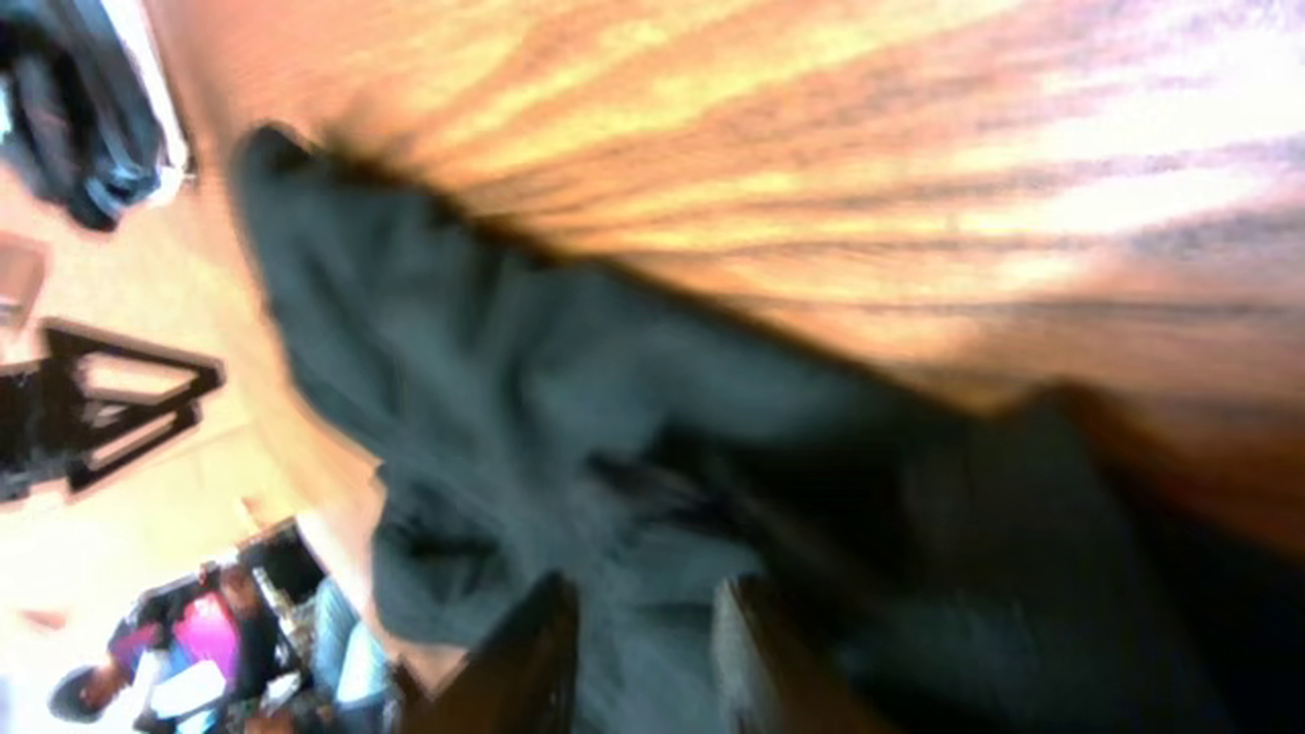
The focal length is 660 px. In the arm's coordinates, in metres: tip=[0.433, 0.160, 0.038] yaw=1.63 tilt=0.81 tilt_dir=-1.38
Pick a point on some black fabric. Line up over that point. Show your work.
Black fabric: at (622, 445)
Spot straight below the gripper: (756, 521)
Offset right in the picture: about -0.037 m
Offset up in the picture: about -0.007 m (measured parallel to the ground, though from here the point appears above the landing spot)
Picture right, in the arm's axes = (cos(yaw), sin(yaw)) = (cos(1.63), sin(1.63)) = (-0.059, 0.998)
Picture up, in the arm's axes = (-sin(yaw), cos(yaw)) = (-0.998, -0.059)
Move = offset right * picture right + offset up * picture up = -0.037 * (-0.059, 0.998) + (-0.007) * (-0.998, -0.059) = (0.009, -0.037) m
New position = tip + move = (0.433, 0.160) + (0.009, -0.037) = (0.442, 0.123) m
Distance to move = sqrt(0.009^2 + (-0.037)^2) = 0.038 m
Already lined up (within 0.02 m)? 0.038 >= 0.02, so no
